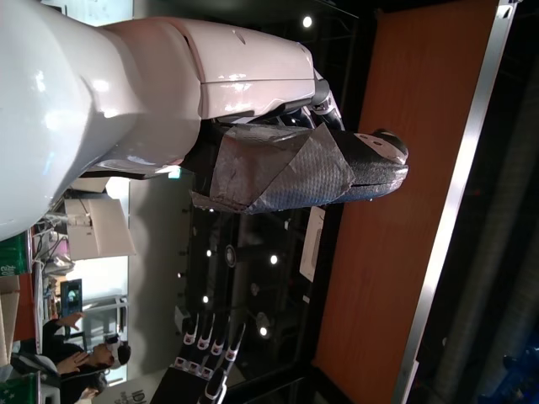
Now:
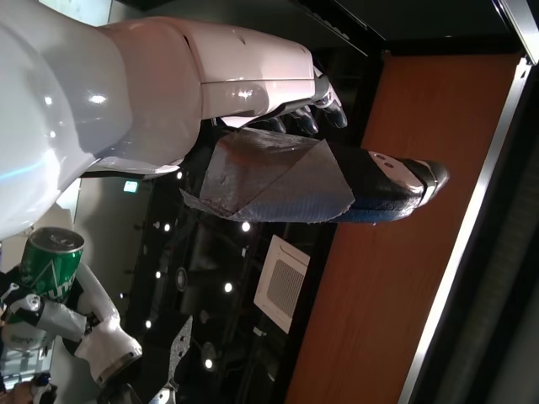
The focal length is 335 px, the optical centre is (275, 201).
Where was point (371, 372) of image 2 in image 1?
[385, 316]
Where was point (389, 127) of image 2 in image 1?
[386, 86]
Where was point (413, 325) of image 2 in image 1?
[417, 270]
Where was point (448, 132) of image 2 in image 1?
[439, 83]
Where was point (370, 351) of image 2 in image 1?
[383, 298]
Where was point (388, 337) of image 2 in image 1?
[397, 284]
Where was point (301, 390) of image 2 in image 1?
[328, 338]
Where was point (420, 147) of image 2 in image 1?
[415, 102]
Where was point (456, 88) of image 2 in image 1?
[444, 38]
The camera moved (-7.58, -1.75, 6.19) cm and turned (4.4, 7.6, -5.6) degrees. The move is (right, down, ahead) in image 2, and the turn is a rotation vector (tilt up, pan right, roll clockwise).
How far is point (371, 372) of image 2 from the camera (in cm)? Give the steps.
Same point in image 1: (385, 316)
Lens distortion: small
Corrected for the turn = (385, 316) rotated by (-4.4, -7.6, 5.6) degrees = (327, 349)
Disparity in x = 327 - 371 = -44 px
Pixels from centre = 327 - 275 = 52 px
Depth = (focal length * move right - pixels from centre * move ahead) / disparity = (335 * (-7.58) - 52 * 6.19) / (-44) = (-2539.3 - 321.88) / (-44) = -2861.18 / (-44) = 65.0 cm
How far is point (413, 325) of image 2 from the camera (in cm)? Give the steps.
Same point in image 1: (417, 270)
Lens distortion: small
Corrected for the turn = (417, 270) rotated by (-4.4, -7.6, 5.6) degrees = (361, 305)
Disparity in x = 361 - 413 = -52 px
Pixels from centre = 361 - 275 = 86 px
Depth = (focal length * move right - pixels from centre * move ahead) / disparity = (335 * (-7.58) - 86 * 6.19) / (-52) = (-2539.3 - 532.34) / (-52) = -3071.64 / (-52) = 59.1 cm
